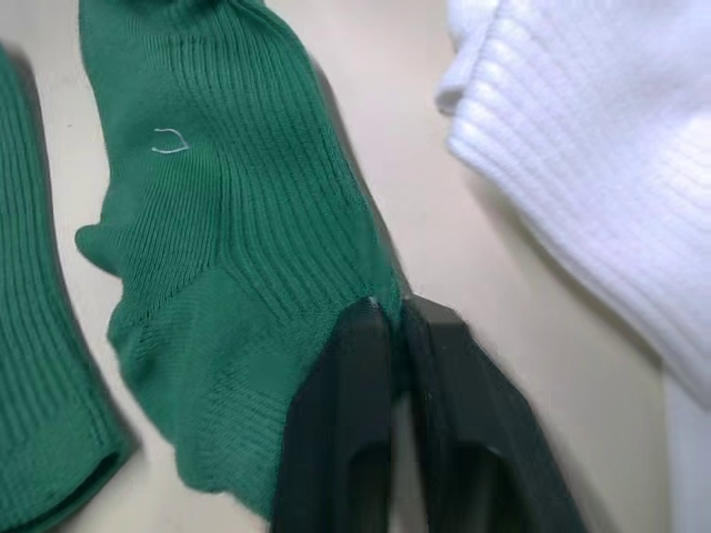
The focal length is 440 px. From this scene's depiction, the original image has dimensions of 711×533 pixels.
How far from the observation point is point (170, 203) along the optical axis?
0.122m

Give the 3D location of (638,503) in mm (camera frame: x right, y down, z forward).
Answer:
(56, 47, 84)

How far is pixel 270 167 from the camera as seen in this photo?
0.386ft

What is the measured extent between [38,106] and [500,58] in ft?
0.550

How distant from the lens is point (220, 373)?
0.101 metres

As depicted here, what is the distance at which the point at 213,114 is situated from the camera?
0.124 meters

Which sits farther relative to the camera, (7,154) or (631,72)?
(7,154)

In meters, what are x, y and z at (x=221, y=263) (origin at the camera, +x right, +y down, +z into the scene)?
(-0.035, 0.000, 0.112)

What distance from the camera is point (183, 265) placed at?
0.377 feet

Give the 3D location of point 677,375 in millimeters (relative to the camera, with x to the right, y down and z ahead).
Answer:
(66, 23, 88)

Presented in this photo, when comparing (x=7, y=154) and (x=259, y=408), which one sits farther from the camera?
(x=7, y=154)

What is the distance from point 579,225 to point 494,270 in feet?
0.081

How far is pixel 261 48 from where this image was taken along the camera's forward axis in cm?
12.6

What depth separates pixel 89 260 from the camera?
13.2 centimetres

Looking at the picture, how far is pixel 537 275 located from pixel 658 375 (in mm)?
32

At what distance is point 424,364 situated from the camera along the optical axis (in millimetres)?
72

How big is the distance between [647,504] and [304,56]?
0.435 feet

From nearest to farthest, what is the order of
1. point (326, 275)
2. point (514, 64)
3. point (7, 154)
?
point (514, 64)
point (326, 275)
point (7, 154)

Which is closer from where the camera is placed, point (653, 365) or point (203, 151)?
point (653, 365)

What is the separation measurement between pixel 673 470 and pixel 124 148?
0.537ft

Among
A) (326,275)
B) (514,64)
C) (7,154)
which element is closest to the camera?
(514,64)

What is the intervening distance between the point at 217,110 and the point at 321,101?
0.031m

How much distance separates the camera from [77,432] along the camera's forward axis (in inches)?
4.36
